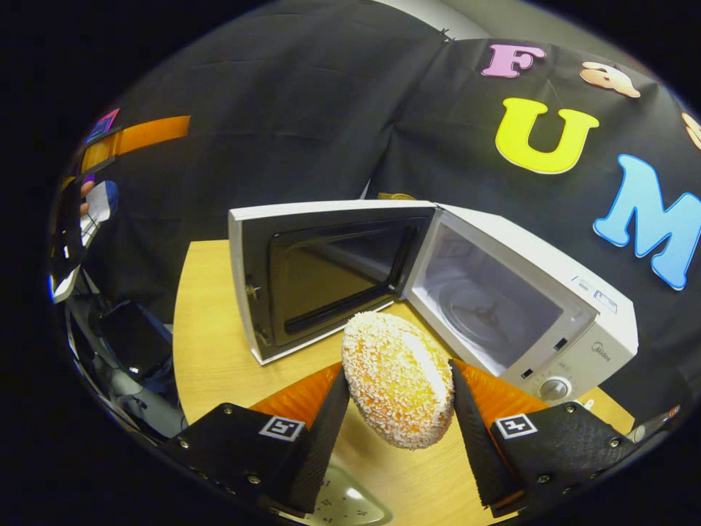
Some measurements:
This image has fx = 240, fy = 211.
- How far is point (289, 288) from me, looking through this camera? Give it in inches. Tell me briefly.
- The distance between the lens and point (289, 288) is 10.1 inches.
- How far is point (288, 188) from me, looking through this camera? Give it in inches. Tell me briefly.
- The distance between the lens and point (288, 188) is 46.3 inches.
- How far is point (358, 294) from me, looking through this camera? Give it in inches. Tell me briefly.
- The distance between the lens and point (358, 294) is 15.1 inches.
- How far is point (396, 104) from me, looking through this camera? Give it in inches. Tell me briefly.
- The distance between the lens and point (396, 104) is 34.8 inches.
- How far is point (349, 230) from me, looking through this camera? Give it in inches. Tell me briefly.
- The distance between the lens and point (349, 230) is 10.8 inches.
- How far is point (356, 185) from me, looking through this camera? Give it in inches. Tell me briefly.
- The distance between the lens and point (356, 185) is 41.7 inches.
